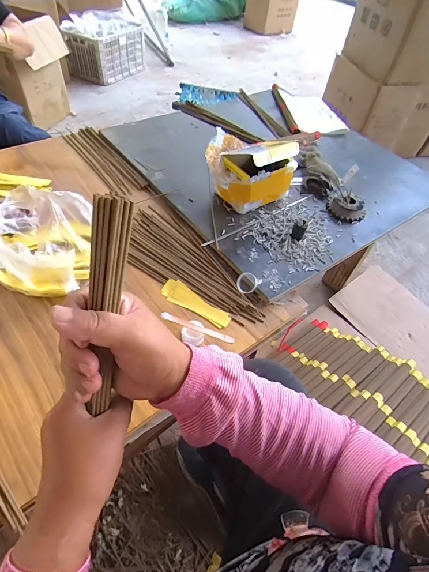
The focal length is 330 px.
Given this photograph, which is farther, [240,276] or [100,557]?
[100,557]

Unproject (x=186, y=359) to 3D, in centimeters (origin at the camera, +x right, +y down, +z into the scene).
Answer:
(-2.2, 5.9, 26.4)

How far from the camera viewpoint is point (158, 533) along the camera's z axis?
0.714 metres

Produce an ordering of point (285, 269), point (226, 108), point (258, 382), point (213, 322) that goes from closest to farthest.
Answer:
point (258, 382), point (213, 322), point (285, 269), point (226, 108)

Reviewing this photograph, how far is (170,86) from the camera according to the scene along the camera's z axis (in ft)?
6.975

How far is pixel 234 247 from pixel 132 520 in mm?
635

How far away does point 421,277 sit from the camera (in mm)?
1291

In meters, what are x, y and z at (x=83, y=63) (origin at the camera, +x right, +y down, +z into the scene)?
(-0.791, -1.346, 1.998)

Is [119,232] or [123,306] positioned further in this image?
[123,306]

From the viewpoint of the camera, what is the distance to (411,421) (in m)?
0.809

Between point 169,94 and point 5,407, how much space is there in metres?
2.060

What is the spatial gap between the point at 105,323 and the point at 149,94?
2214mm

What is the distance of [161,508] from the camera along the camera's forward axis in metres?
0.744

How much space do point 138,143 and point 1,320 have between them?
22.46 inches

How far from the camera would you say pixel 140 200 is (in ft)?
2.460

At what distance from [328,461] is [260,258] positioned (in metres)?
0.408

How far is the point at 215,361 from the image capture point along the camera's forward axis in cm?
27.8

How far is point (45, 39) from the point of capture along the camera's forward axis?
148.7 centimetres

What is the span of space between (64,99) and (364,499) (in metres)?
2.052

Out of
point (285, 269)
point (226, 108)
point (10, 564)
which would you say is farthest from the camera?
point (226, 108)

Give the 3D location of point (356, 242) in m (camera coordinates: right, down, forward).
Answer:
(0.302, -0.093, 0.702)

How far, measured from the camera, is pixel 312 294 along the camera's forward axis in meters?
1.177

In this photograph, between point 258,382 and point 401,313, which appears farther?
point 401,313
